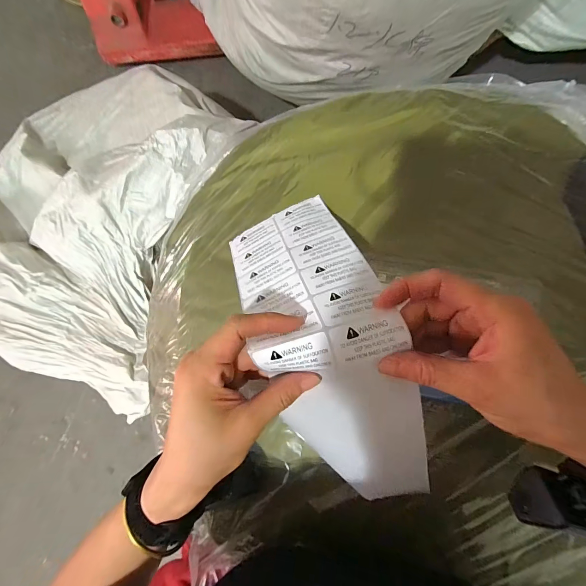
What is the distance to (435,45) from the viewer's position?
55.3 centimetres

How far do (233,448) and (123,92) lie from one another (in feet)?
2.457

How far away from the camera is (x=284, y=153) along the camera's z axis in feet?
1.116

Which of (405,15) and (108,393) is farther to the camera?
(108,393)

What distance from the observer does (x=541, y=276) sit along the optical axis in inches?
11.17

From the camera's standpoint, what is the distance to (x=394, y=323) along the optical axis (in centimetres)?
20.6

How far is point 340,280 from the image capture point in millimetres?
234

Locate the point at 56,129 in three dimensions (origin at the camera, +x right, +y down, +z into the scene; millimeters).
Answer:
(-534, -370, 711)

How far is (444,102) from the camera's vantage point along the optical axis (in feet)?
1.092

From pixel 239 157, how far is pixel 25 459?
96.9 centimetres

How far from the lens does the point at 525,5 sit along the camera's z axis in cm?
71.9

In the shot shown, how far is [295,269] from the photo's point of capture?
0.255 metres

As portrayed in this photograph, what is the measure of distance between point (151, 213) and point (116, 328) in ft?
0.759

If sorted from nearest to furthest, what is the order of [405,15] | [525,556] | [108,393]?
[525,556]
[405,15]
[108,393]

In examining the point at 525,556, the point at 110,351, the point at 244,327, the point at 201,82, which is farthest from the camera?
the point at 201,82

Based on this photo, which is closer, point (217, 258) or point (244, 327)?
point (244, 327)

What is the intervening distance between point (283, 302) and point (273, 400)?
0.070 metres

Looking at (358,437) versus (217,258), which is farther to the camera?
(217,258)

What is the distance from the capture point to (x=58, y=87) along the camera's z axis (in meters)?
1.195

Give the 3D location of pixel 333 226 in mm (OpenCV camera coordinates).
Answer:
(37, -60, 281)

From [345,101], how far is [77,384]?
0.865 metres

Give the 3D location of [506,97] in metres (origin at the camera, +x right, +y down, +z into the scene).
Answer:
(0.227, -0.208, 0.334)

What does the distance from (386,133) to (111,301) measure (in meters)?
0.553
